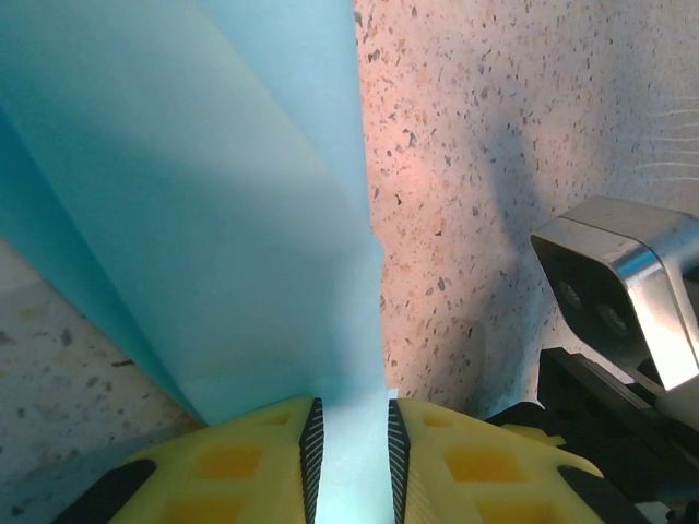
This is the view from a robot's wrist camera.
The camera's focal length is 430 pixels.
For the TCP to reach the paper at (x=208, y=213), what translation is needed in the TCP frame? -> 2.5 cm to the left, then 4.7 cm up, then 0.0 cm back
